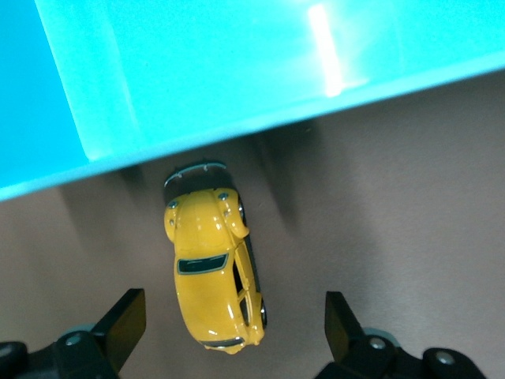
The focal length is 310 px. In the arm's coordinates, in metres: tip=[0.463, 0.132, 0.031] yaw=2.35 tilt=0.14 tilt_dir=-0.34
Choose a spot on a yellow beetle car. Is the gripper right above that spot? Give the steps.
Yellow beetle car: pixel (222, 304)
Going straight down, the gripper lands at: (238, 299)
Gap right in the picture ≈ -0.010 m
Gap up in the picture ≈ -0.001 m
Picture right, in the arm's axes = (cos(yaw), sin(yaw)) = (cos(2.35), sin(2.35)) = (-0.703, 0.711)
Picture up, in the arm's axes = (-sin(yaw), cos(yaw)) = (-0.711, -0.703)
Move = gap right * picture right + gap up * picture up = -0.010 * (-0.703, 0.711) + (-0.001) * (-0.711, -0.703) = (0.008, -0.006) m
New position = tip + move = (0.463, 0.132) + (0.008, -0.006) = (0.471, 0.126) m
Length of the move = sqrt(0.008^2 + (-0.006)^2) = 0.010 m
Lined up (within 0.02 m)? 0.010 < 0.02, so yes
